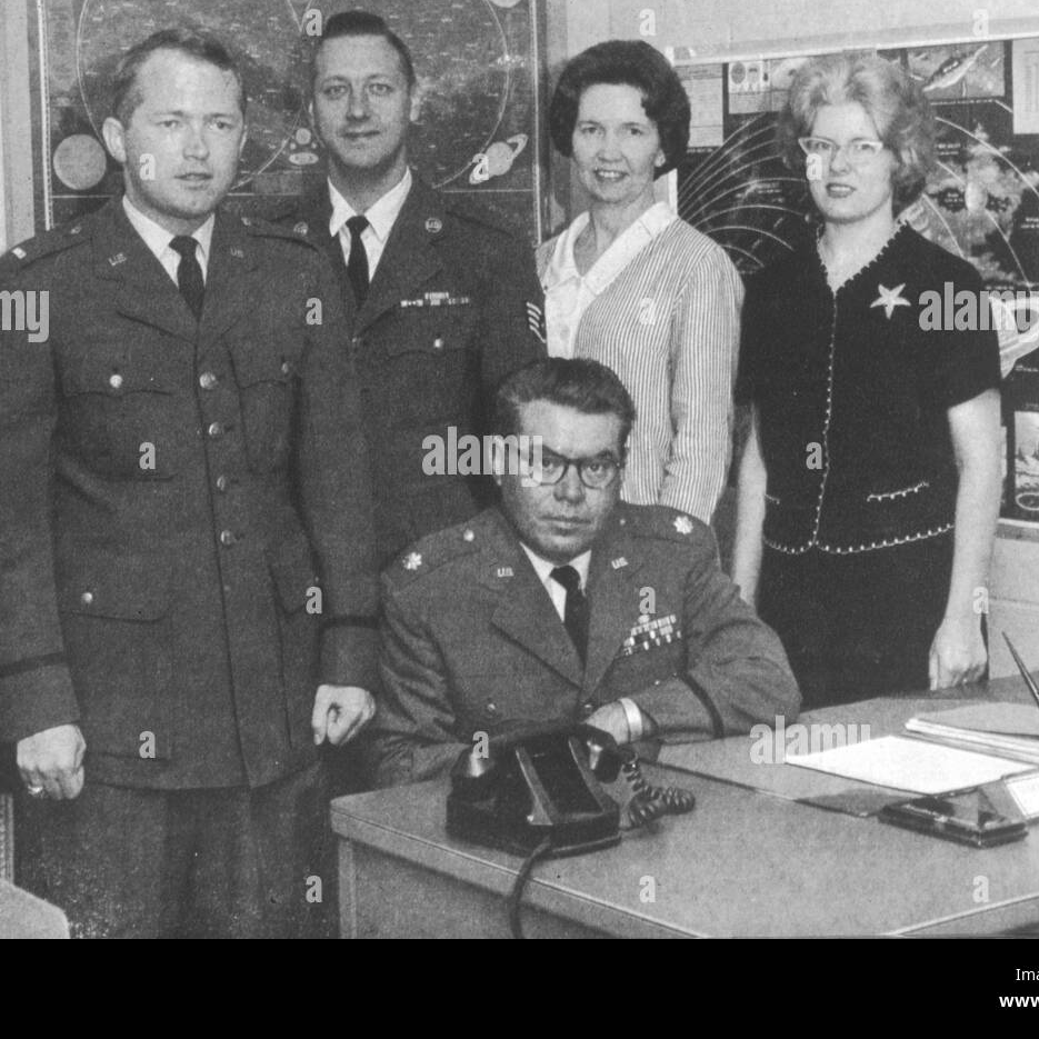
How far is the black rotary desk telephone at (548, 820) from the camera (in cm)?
164.3
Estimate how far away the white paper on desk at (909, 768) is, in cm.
187.3
